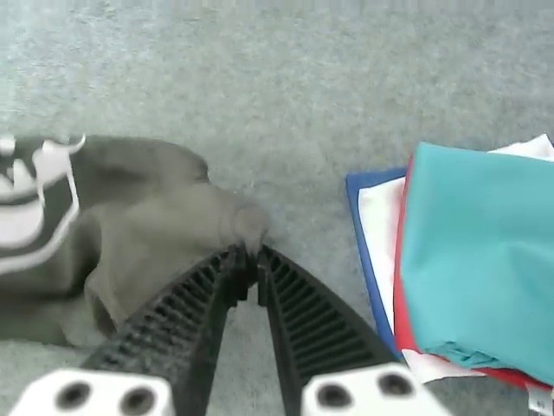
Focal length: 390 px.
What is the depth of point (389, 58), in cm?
35.5
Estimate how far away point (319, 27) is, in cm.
36.8
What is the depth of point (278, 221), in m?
0.330
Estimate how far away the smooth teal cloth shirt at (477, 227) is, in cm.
24.5
